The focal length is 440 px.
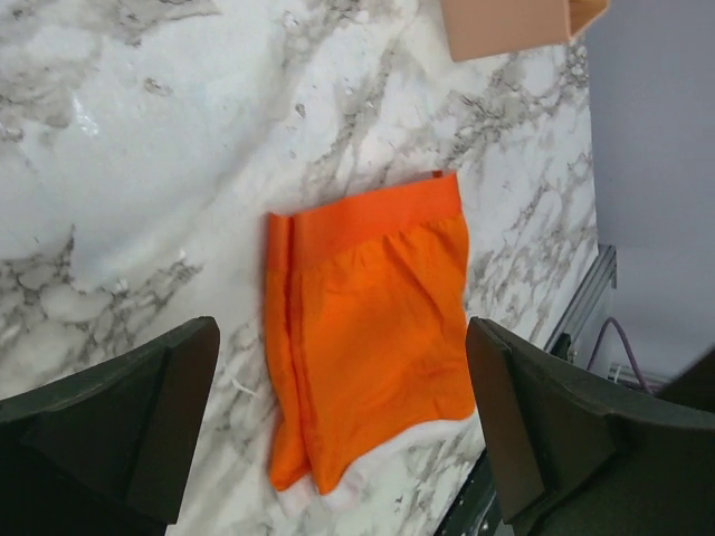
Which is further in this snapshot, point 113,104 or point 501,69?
point 501,69

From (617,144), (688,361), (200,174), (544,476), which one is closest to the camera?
(544,476)

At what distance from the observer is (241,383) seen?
0.246m

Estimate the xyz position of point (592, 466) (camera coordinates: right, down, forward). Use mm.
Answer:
(37, 31, 69)

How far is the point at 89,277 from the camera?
182 mm

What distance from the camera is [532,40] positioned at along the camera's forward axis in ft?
0.974

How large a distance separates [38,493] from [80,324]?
0.136m

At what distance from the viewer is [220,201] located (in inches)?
8.65

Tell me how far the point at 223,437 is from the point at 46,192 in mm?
151

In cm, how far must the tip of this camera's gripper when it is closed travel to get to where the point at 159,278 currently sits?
10.4

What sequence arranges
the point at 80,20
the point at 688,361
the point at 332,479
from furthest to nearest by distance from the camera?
1. the point at 688,361
2. the point at 332,479
3. the point at 80,20

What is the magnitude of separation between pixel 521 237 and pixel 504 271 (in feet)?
0.160

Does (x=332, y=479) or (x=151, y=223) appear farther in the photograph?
(x=332, y=479)

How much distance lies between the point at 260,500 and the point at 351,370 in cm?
9.7

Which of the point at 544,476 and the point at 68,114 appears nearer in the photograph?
the point at 544,476

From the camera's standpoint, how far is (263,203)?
238mm

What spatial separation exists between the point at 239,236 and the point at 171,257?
37 mm

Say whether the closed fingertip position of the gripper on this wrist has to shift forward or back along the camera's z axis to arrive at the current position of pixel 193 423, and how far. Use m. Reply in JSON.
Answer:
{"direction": "back", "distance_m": 0.025}

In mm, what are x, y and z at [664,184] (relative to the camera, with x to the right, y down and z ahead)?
(428, -125, 612)

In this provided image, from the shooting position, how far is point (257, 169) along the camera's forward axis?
0.762ft

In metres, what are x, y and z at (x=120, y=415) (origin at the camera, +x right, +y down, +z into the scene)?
(-0.049, 0.029, 0.087)

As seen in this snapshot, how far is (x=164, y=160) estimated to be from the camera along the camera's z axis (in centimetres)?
19.7

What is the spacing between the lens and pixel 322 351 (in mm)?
275

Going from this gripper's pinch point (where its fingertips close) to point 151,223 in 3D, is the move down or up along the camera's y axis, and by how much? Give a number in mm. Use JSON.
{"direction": "up", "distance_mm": 41}

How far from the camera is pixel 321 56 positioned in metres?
0.251

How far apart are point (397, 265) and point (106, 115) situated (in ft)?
0.635

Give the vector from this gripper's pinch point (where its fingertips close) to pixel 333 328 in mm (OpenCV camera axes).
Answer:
(-11, 17, 131)
